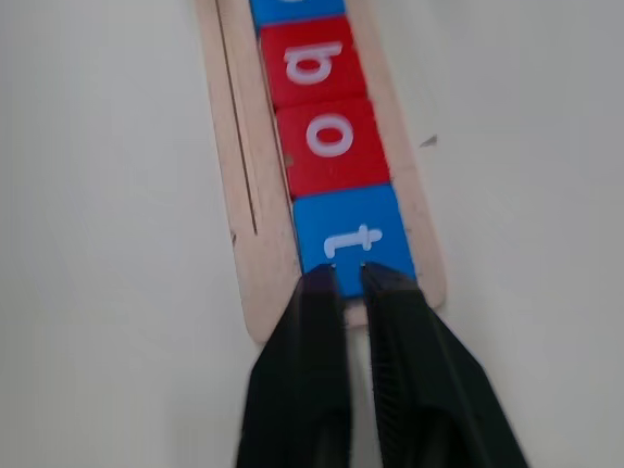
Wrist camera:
<question>depth check: the spot at <382, 12> vs the spot at <420, 260>, which is farther
Format: JSON</question>
<answer>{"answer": "spot at <382, 12>"}</answer>
<question>What's the distance from my viewpoint to the spot at <257, 126>? [centimetres] Format: JSON</question>
<answer>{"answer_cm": 12.8}</answer>
<question>What's the z-distance of the spot at <210, 117> from the camera? [centimetres] Format: JSON</question>
<answer>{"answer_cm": 14.0}</answer>
<question>Camera-to-spot at <127, 305> range? [centimetres] Format: JSON</question>
<answer>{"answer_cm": 12.3}</answer>
<question>Distance from camera to the spot at <239, 362>: does it exceed 8 cm? Format: JSON</question>
<answer>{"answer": true}</answer>
